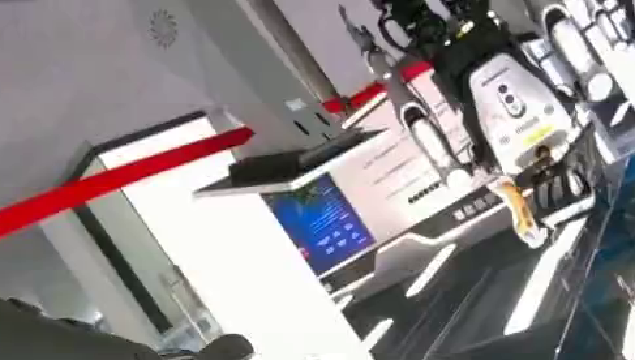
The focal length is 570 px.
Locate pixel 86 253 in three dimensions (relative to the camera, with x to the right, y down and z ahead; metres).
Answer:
(-1.478, 0.475, 3.571)

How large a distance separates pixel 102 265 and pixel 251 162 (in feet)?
8.331

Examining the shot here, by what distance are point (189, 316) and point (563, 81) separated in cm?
229.2

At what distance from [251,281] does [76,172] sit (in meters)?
1.280

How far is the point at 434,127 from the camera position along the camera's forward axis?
2.055m

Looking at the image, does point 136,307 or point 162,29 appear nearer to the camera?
point 162,29

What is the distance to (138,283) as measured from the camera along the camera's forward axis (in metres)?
3.447

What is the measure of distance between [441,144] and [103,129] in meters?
2.135

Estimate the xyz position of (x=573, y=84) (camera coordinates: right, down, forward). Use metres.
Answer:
(0.899, -0.334, 2.019)

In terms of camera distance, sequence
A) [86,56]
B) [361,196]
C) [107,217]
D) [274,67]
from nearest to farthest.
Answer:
[274,67] < [86,56] < [107,217] < [361,196]

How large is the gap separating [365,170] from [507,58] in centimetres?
484.3

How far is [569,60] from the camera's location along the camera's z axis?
1981 millimetres

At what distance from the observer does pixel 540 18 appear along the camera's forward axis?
1970 mm

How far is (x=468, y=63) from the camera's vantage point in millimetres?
1991

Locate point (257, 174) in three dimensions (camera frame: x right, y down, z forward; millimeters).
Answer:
(-141, -11, 1338)

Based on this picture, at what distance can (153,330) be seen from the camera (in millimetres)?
3479

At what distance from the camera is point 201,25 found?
54.50 inches

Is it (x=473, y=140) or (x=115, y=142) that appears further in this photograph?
(x=115, y=142)

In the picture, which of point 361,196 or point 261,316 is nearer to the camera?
point 261,316

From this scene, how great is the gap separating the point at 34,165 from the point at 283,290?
1591 mm

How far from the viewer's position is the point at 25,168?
3.078 meters

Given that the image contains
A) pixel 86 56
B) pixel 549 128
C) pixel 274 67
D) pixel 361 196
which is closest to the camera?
pixel 274 67

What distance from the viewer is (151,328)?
3.482 meters
